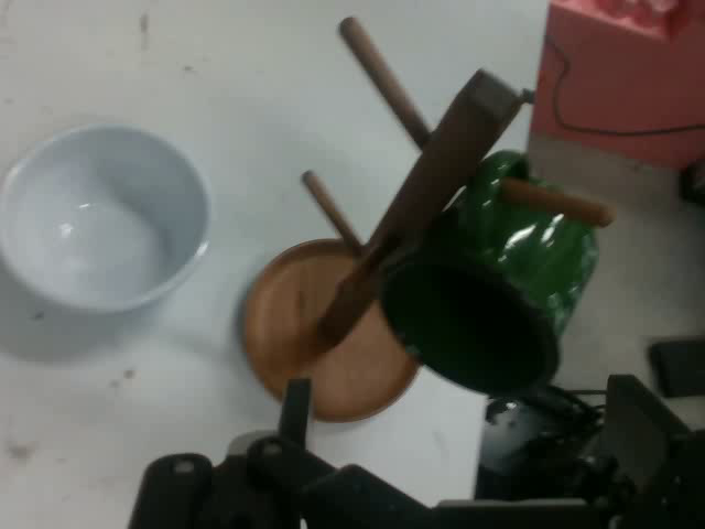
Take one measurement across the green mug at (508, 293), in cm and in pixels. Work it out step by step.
True span ≈ 7.4 cm
Endpoints: (433, 224), (557, 338)
Apparent span = √((557 − 433)² + (338 − 224)²) = 168 px
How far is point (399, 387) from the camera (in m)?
0.517
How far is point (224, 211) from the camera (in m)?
0.552
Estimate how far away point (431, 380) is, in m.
0.538
